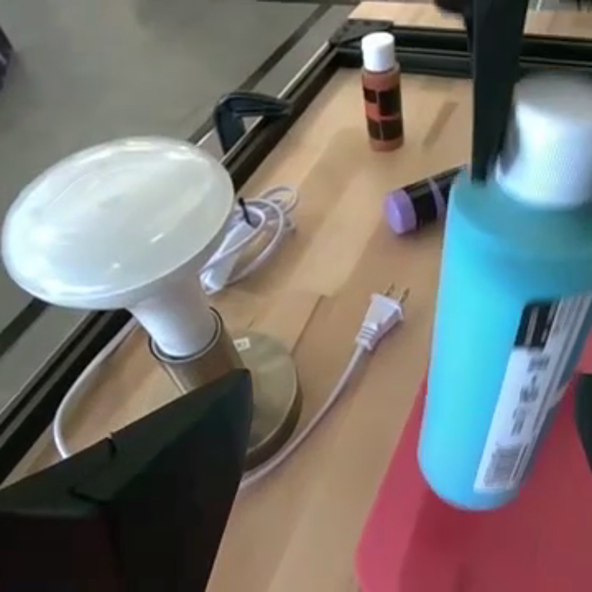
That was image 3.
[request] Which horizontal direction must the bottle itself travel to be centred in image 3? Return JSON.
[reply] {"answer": "left"}
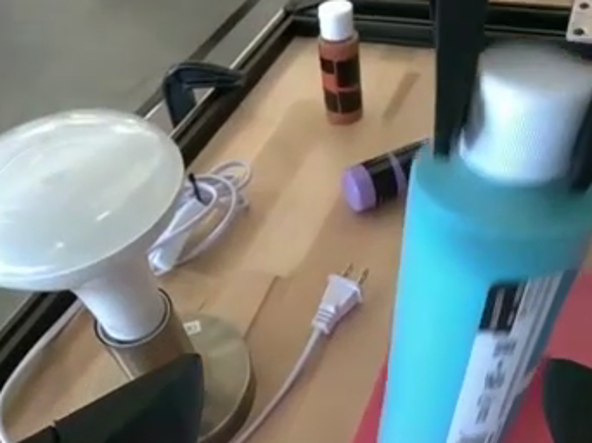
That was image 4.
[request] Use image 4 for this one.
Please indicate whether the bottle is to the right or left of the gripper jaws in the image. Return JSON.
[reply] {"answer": "right"}
